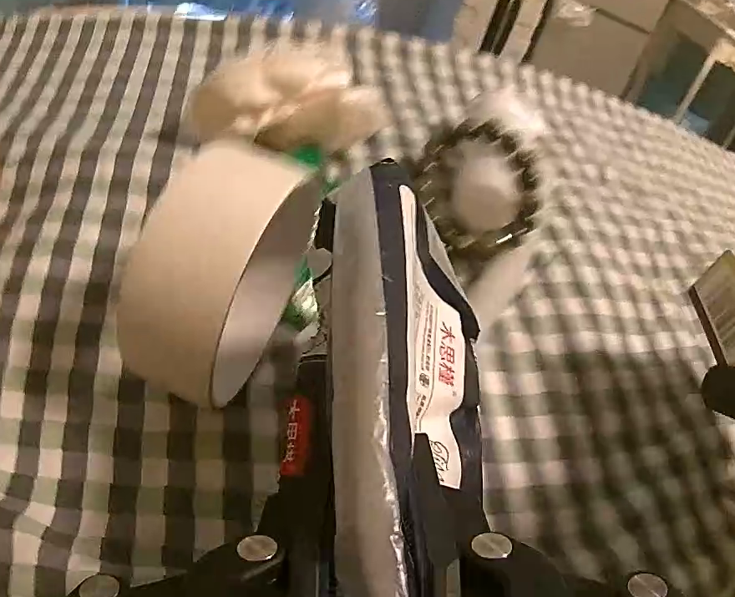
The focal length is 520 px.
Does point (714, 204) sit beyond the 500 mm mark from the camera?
no

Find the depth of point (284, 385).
Its depth is about 156 mm.

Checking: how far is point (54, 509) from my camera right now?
Approximately 108 mm.

